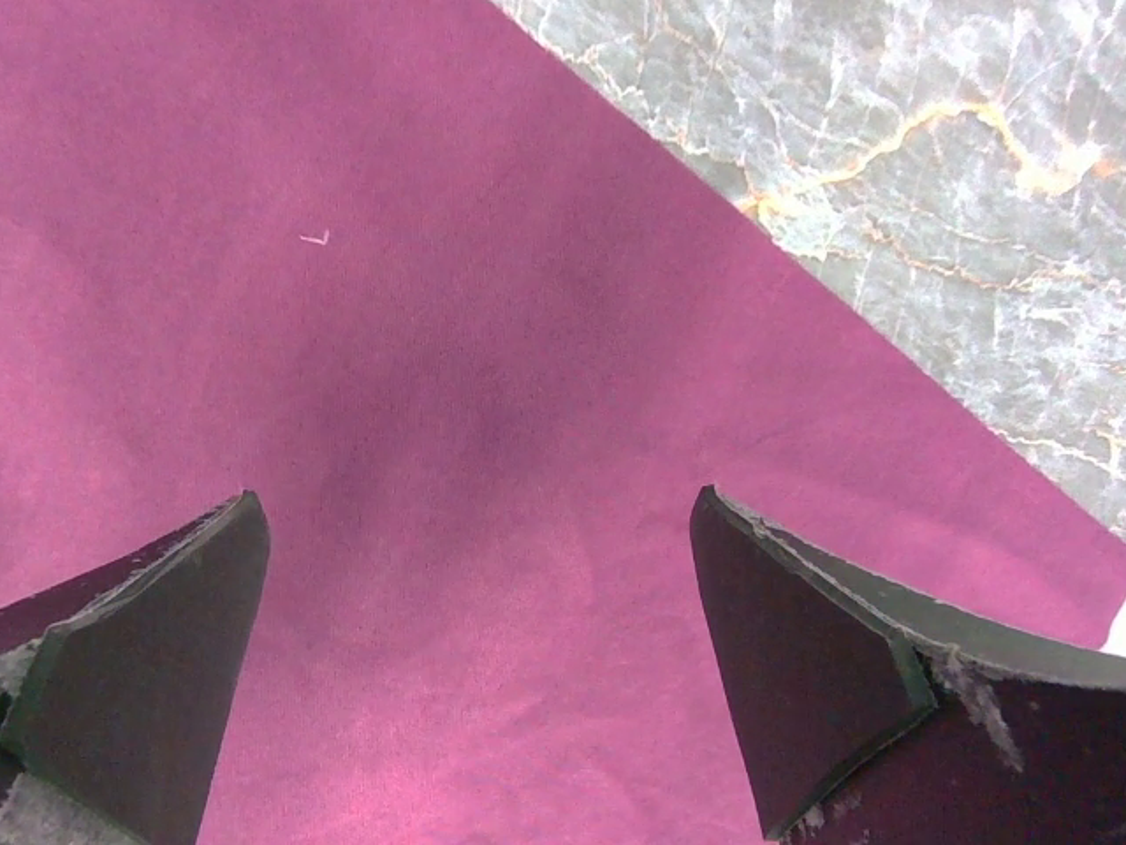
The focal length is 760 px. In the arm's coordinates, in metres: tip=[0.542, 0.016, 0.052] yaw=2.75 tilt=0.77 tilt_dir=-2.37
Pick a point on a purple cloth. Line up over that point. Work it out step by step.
Purple cloth: at (67, 347)
Going straight down, the gripper lands at: (425, 469)
Error right in the image ~ -0.074 m
Error up in the image ~ 0.030 m
Image right, in the arm's axes = (cos(yaw), sin(yaw)) = (cos(2.75), sin(2.75)) = (-0.924, 0.382)
Image up, in the arm's axes = (-sin(yaw), cos(yaw)) = (-0.382, -0.924)
Move = error right * image right + error up * image up = -0.074 * (-0.924, 0.382) + 0.030 * (-0.382, -0.924) = (0.057, -0.056) m
Target = tip + move = (0.542, 0.016) + (0.057, -0.056) = (0.599, -0.040) m
Distance to move = sqrt(0.057**2 + (-0.056)**2) = 0.080 m
Lined up to begin with (within 0.02 m)? 0.080 >= 0.02, so no
